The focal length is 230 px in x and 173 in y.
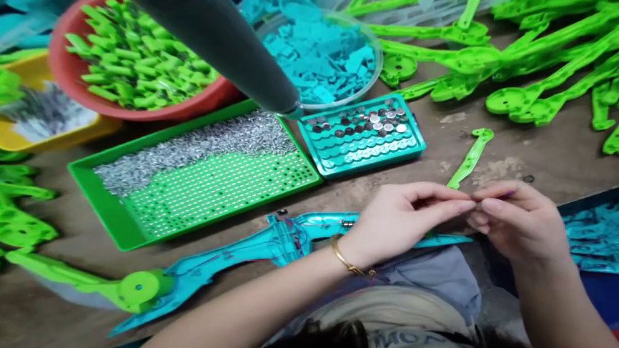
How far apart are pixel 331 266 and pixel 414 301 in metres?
0.221

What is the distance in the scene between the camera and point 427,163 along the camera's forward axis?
0.901ft

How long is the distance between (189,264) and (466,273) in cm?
41.7

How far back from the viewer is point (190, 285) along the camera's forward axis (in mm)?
320

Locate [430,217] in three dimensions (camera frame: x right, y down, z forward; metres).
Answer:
(0.091, 0.043, 0.155)

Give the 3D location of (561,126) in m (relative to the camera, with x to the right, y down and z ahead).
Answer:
(0.327, -0.092, 0.229)

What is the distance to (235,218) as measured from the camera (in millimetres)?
339

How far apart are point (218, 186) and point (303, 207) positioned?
0.362 ft

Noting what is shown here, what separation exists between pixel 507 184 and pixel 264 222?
0.290m

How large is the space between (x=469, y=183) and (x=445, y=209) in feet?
0.433

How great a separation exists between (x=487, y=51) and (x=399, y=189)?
0.233 m

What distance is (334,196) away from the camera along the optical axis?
303 millimetres

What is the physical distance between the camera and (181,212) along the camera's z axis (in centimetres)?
35.2

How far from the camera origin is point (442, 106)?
0.285 metres

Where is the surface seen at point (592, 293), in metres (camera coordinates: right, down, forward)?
(0.699, 0.393, 0.332)

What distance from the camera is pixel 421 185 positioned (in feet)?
0.559

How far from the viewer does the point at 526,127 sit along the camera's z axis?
0.243m

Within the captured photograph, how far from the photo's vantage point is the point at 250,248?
309mm
